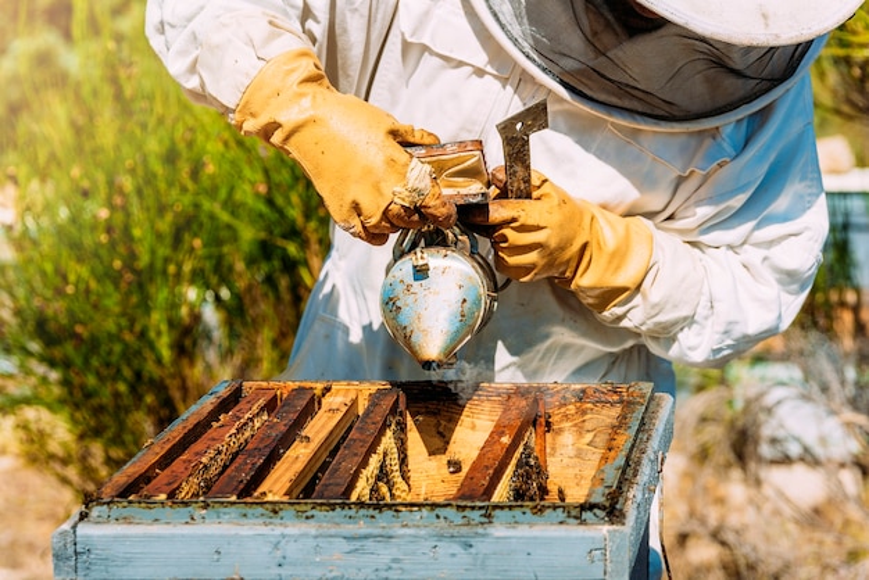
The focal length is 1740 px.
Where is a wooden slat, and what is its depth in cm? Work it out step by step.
Location: (171, 443)
Opposite edges: (100, 498), (240, 383)
Span in pixels = sqrt((240 - 100)^2 + (498 - 383)^2) = 181 px
Physical span ≈ 22.2 cm
Depth = focal length * physical span / span in pixels = 1740 * 22.2 / 181 = 213.4 cm
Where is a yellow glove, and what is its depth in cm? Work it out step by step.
Location: (343, 149)
Opposite edges: (257, 74), (449, 226)
Span in pixels = sqrt((449 - 257)^2 + (226 - 74)^2) = 245 px
Physical span ≈ 32.6 cm
Depth = focal length * physical span / span in pixels = 1740 * 32.6 / 245 = 231.5 cm
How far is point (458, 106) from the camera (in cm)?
253.0
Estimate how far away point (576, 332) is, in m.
2.647
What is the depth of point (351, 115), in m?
2.314
